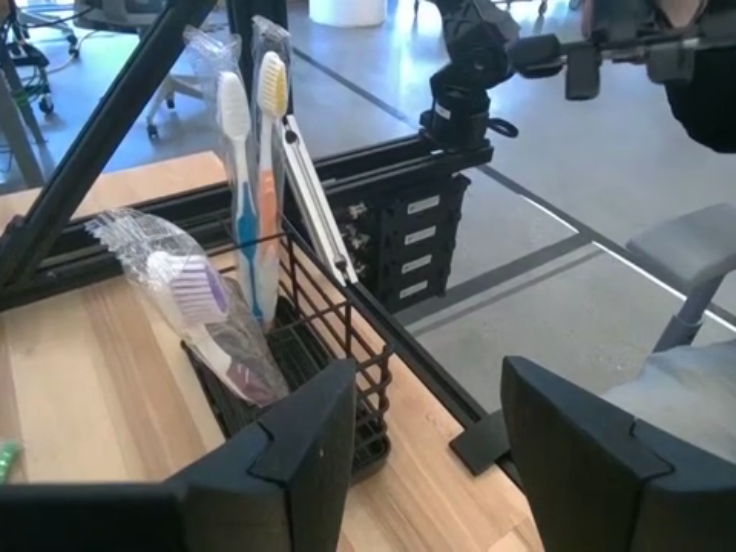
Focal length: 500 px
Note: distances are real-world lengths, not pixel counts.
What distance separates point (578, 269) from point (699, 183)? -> It's about 1.14 metres.
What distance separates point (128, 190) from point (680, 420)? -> It's about 0.64 metres.
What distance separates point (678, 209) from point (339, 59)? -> It's about 2.46 metres.
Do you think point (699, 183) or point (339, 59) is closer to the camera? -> Point (699, 183) is in front.
